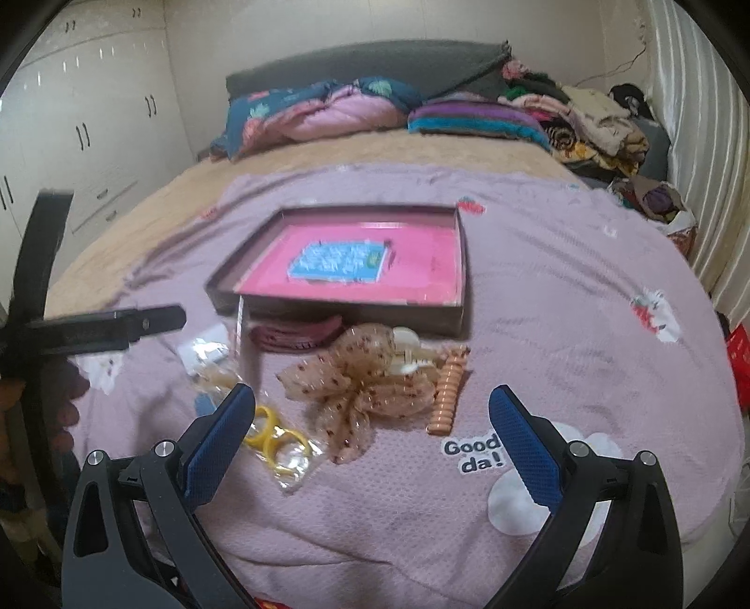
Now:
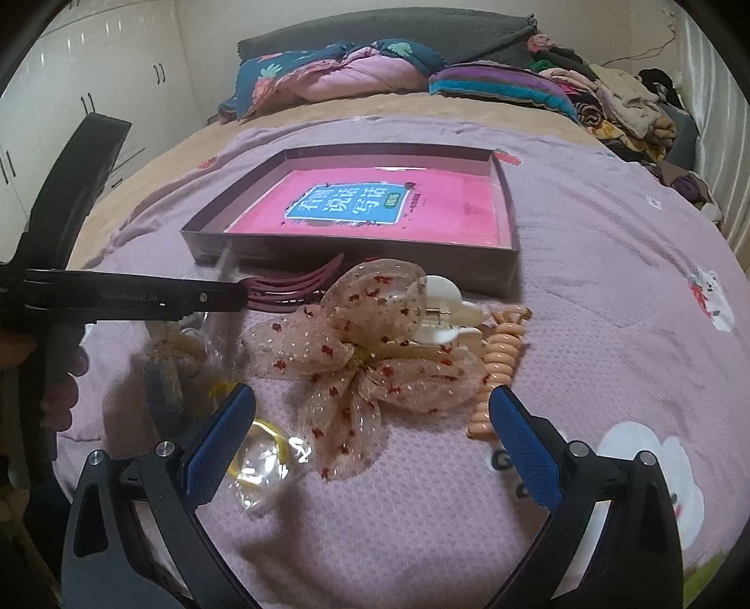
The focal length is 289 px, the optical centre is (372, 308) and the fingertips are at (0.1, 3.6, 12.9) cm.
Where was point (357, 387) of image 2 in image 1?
[353, 403]
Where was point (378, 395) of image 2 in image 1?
[367, 407]
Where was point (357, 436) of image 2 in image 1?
[355, 435]
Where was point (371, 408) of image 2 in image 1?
[363, 416]
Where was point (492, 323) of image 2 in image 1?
[445, 357]
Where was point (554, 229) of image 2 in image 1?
[505, 274]
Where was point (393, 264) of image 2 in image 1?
[373, 328]
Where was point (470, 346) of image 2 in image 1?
[428, 374]
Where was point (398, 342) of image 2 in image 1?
[378, 374]
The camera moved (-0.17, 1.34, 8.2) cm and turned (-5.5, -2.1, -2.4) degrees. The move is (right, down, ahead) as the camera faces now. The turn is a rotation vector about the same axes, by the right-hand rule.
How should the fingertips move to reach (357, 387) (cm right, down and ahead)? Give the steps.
In image 1: (353, 403)
Lens distortion: too large to triangulate
Estimated depth ~ 13.3 cm
Right of the camera = (x - centre x) * depth / focal length = (357 - 372) * 13.3 / 289 = -0.7 cm
Down from the camera = (y - centre y) * depth / focal length = (387 - 308) * 13.3 / 289 = 3.6 cm
From the fingertips = (right, down, depth) - fingertips = (-0.7, 3.6, 13.3) - (0.1, 3.6, 12.9) = (-0.8, 0.0, 0.4) cm
If I closed now, would that point be between the fingertips? yes
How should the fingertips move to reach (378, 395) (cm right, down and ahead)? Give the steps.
In image 1: (367, 407)
Lens distortion: too large to triangulate
Estimated depth ~ 13.0 cm
Right of the camera ~ 0.3 cm
Down from the camera ~ 4.1 cm
From the fingertips = (right, down, depth) - fingertips = (0.3, 4.1, 13.0) - (0.1, 3.6, 12.9) = (0.2, 0.5, 0.1) cm
If I closed now, would that point be between the fingertips? yes
